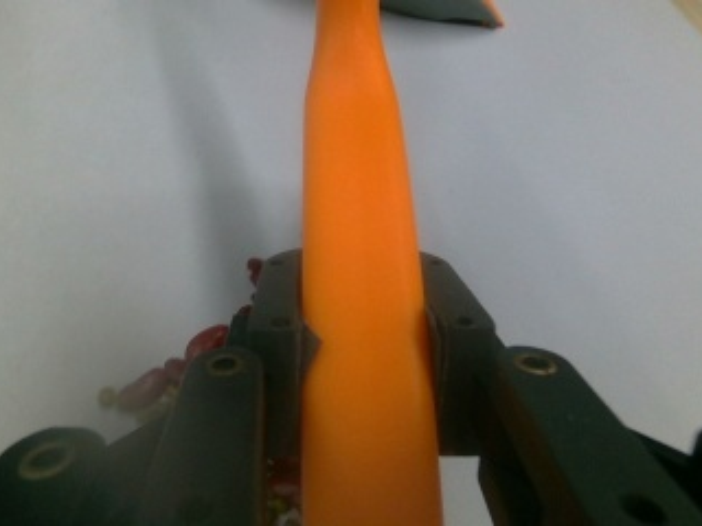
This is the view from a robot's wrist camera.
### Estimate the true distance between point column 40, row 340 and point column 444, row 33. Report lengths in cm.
Straight line: 24 centimeters.

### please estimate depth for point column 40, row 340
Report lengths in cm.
The camera is 13 centimeters from point column 40, row 340.

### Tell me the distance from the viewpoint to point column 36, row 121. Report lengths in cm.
Depth: 17 centimeters.

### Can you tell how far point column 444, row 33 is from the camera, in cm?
Roughly 26 centimeters from the viewpoint.

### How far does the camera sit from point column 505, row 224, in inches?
Approximately 8 inches.

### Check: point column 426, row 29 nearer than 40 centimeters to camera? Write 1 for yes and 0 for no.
1

